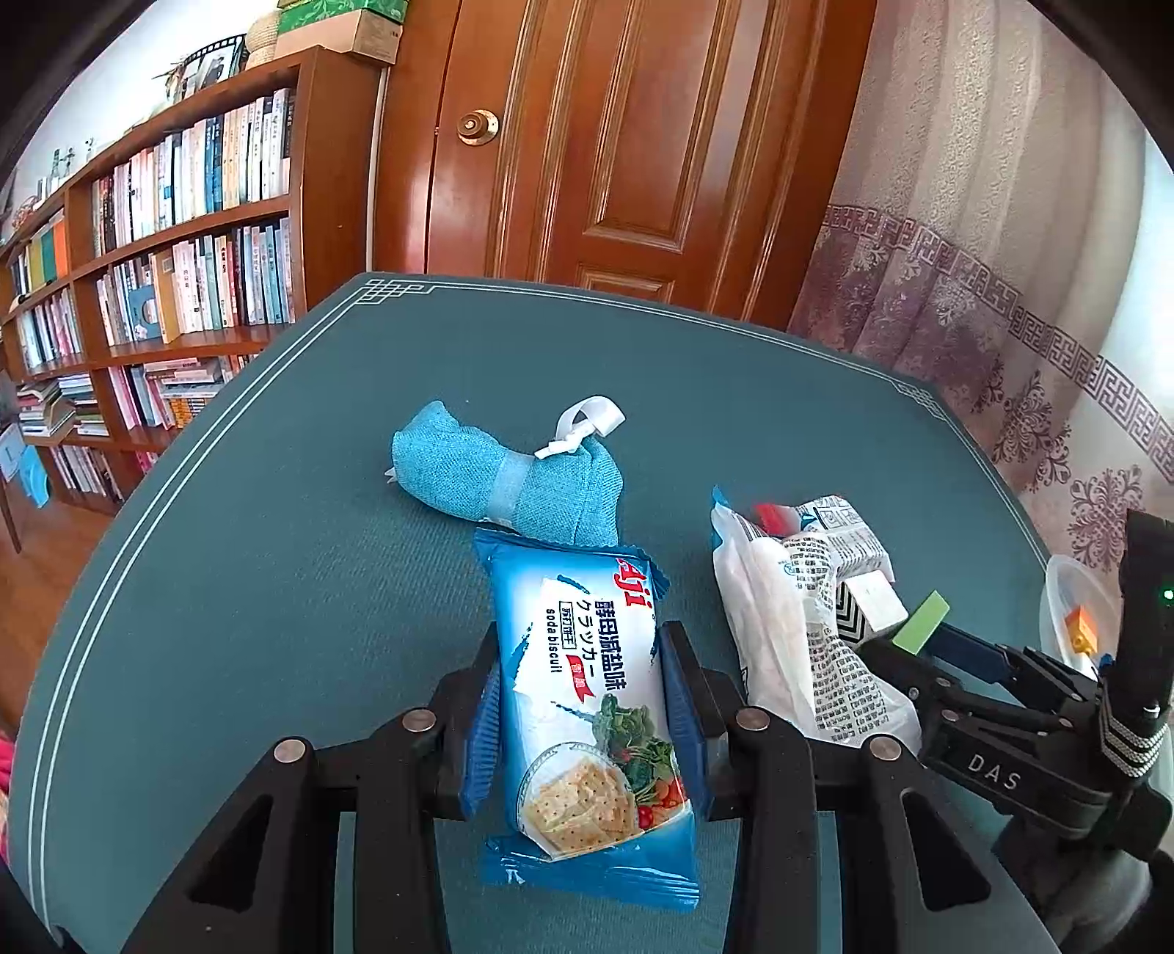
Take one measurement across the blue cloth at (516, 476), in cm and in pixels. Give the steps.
True span ≈ 9.8 cm
Edge pixels: (391, 447), (617, 501)
Span in the image = √((617 - 391)² + (501 - 447)²) = 232 px
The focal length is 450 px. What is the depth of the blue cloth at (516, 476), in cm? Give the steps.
Distance from the camera = focal length × true span / span in the image = 450 × 9.8 / 232 = 19.0 cm
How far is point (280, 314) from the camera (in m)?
0.635
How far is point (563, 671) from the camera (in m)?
0.102
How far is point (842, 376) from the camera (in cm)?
42.5
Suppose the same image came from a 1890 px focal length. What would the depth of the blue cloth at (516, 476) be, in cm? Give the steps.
Distance from the camera = focal length × true span / span in the image = 1890 × 9.8 / 232 = 79.8 cm
